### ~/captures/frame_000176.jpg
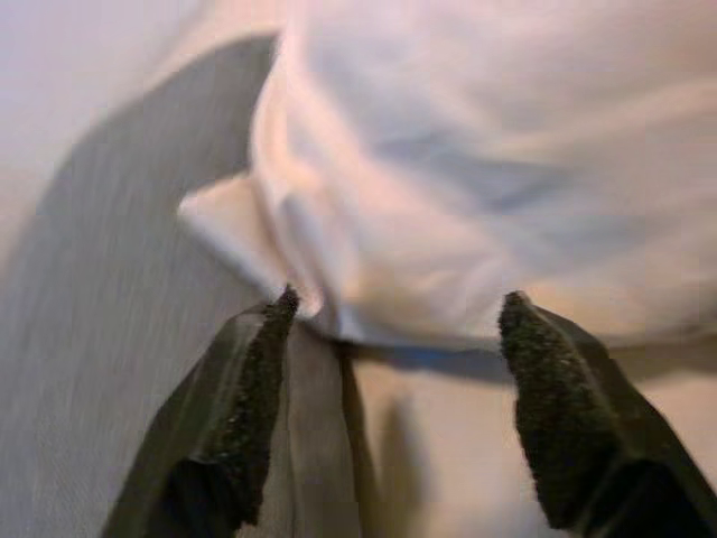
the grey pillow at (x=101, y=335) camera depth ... 0.16 meters
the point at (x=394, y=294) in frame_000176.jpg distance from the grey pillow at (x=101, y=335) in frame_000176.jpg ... 0.10 meters
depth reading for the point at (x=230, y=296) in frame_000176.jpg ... 0.16 meters
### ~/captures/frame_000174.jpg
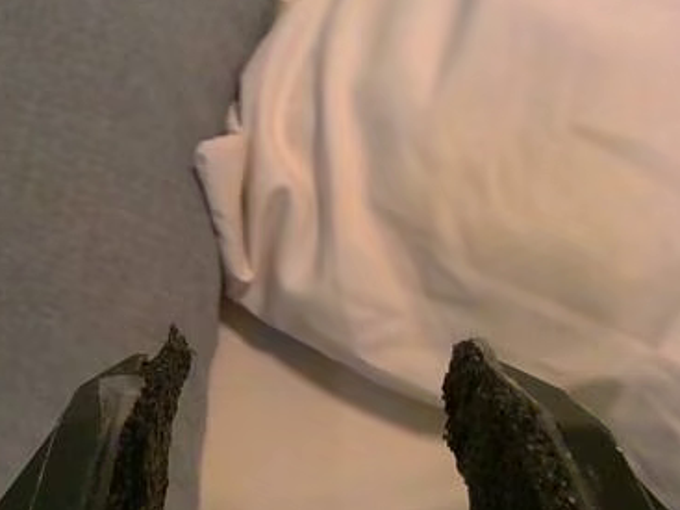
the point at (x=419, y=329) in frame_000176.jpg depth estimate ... 0.15 meters
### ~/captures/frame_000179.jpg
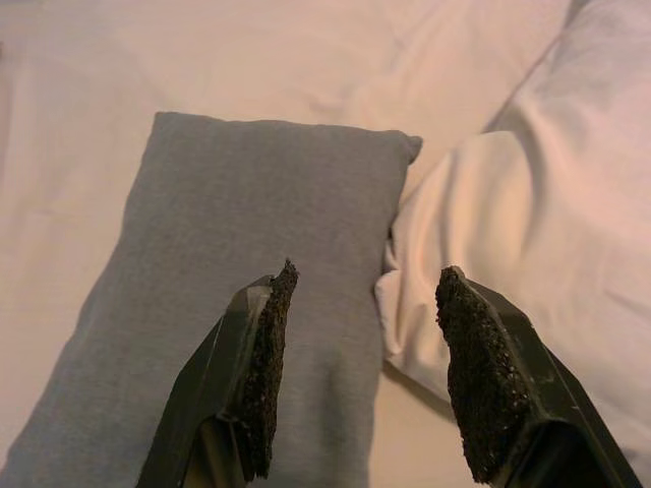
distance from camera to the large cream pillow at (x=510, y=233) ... 0.28 meters
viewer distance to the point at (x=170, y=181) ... 0.33 meters
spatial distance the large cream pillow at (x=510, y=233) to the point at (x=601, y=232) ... 0.05 meters
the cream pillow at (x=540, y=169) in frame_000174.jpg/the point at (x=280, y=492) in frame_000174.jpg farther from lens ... The point at (x=280, y=492) in frame_000174.jpg
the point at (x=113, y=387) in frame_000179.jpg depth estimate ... 0.25 meters
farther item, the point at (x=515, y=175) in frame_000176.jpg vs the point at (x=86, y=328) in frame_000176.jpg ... The point at (x=86, y=328) in frame_000176.jpg
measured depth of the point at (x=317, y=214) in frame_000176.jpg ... 0.16 meters
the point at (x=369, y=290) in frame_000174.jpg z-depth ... 0.30 meters
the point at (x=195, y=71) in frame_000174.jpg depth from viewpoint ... 0.32 meters
